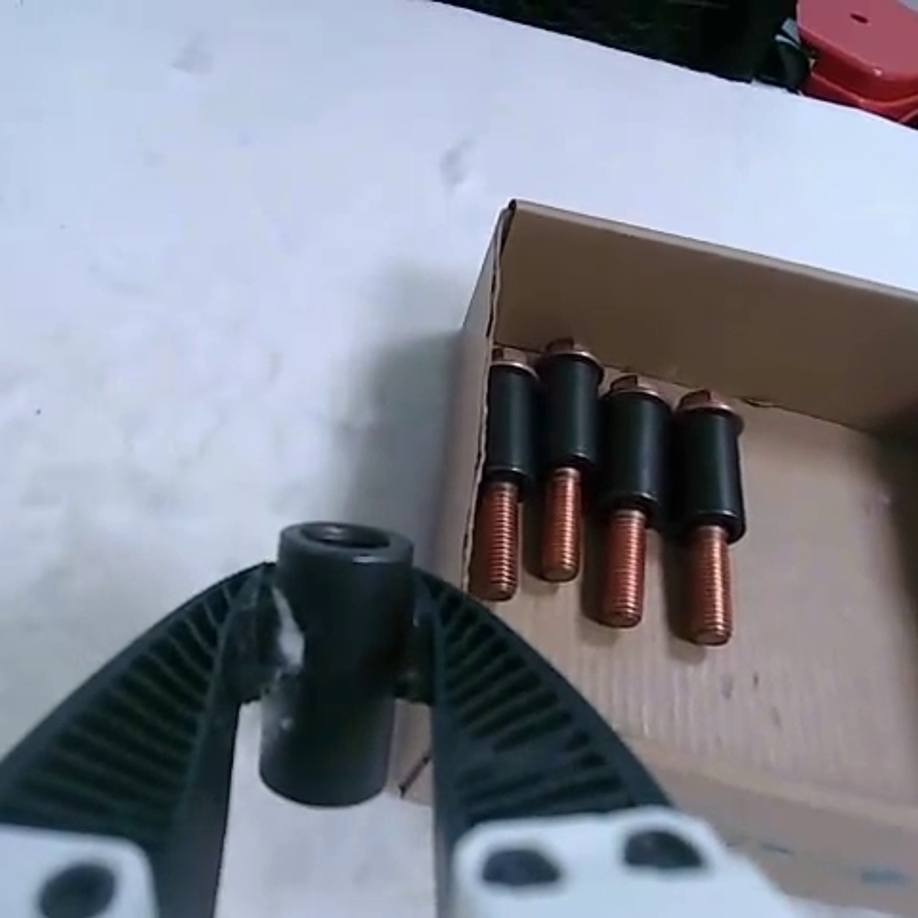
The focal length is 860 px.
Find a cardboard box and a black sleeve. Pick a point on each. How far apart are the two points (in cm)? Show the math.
Cardboard box: at (811, 345), depth ≈ 25.1 cm
Black sleeve: at (333, 660), depth ≈ 12.2 cm
Gap in the image plane ≈ 14.7 cm
Depth gap = 25.1 − 12.2 = 12.9 cm
Total distance = √(gap in the image plane² + depth gap²) = √(14.7² + 12.9²) = 19.6 cm
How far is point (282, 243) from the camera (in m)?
0.29
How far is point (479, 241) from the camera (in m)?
0.30
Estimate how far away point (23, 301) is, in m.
0.25
